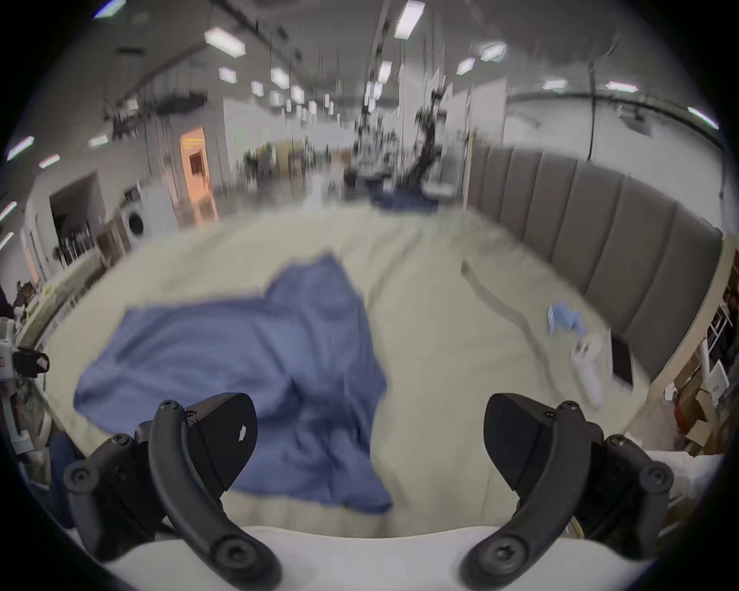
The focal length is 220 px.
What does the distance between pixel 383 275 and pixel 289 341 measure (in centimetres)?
25.8

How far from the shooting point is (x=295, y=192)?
4330 millimetres

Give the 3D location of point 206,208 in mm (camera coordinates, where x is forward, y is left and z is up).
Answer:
(4170, 4056, 2179)

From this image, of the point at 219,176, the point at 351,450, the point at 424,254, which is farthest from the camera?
the point at 219,176

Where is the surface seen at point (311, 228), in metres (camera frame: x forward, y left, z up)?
(0.774, 0.214, 0.252)

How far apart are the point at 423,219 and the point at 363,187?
3505 millimetres

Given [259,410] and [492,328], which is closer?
[259,410]

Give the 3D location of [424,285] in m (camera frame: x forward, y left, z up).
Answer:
(0.464, -0.120, 0.023)

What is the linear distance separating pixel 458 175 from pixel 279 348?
12.795ft

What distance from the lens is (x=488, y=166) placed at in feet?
2.547

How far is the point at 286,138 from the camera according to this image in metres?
5.503

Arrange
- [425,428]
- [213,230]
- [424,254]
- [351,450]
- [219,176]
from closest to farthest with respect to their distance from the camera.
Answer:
1. [351,450]
2. [425,428]
3. [424,254]
4. [213,230]
5. [219,176]

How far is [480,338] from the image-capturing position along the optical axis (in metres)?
0.339

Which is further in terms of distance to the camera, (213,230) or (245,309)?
(213,230)

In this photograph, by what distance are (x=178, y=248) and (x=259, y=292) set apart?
69.9 centimetres

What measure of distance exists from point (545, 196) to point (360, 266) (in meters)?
0.636

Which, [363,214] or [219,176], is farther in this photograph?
[219,176]

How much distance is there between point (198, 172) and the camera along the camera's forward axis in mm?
4953

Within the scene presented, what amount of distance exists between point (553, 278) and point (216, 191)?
26.920 feet

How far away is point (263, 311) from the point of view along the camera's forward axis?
391 mm

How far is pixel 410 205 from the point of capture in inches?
38.27

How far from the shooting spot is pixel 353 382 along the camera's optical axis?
277 millimetres

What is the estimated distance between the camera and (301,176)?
20.130 feet
